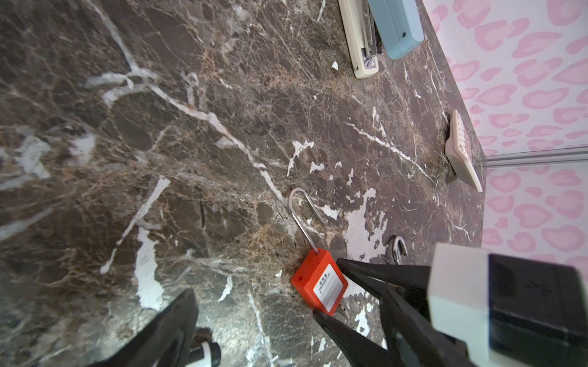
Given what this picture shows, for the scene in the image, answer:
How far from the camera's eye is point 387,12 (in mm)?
202

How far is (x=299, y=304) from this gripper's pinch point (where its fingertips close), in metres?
0.109

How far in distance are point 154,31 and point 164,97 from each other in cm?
3.7

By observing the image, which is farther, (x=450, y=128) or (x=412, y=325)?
(x=450, y=128)

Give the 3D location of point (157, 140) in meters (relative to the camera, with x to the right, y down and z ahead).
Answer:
(-0.078, -0.024, 0.124)

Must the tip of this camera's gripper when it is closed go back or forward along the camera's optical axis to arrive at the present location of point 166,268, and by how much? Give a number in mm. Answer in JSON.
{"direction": "forward", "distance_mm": 32}

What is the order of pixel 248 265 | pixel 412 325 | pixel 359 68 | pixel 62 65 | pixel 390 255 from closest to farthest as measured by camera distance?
pixel 412 325 < pixel 62 65 < pixel 248 265 < pixel 359 68 < pixel 390 255

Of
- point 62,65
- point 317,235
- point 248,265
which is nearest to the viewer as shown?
point 62,65

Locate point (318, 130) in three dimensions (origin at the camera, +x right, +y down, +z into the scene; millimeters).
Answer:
(33, -50, 209)

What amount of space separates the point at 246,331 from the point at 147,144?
142 mm

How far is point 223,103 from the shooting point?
0.491ft

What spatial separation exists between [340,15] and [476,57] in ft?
1.497

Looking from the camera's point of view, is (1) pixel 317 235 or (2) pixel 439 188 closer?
(1) pixel 317 235

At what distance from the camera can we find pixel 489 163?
28.37 inches

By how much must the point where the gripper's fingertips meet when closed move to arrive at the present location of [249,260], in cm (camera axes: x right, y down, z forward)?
(-2.8, 0.5, 6.5)

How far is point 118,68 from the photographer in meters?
0.114

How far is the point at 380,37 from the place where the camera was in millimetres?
226

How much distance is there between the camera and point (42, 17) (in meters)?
0.097

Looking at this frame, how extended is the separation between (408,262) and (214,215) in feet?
1.039

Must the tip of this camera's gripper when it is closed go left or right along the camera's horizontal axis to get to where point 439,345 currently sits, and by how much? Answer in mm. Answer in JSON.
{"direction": "right", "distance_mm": 47}

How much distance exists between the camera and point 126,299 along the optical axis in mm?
114

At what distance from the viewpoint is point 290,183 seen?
7.31 inches

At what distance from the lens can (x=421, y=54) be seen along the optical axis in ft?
1.229

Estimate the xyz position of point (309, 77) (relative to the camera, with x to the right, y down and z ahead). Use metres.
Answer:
(0.023, -0.097, 0.202)

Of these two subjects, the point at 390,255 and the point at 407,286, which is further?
the point at 390,255

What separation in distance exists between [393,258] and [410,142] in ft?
0.582
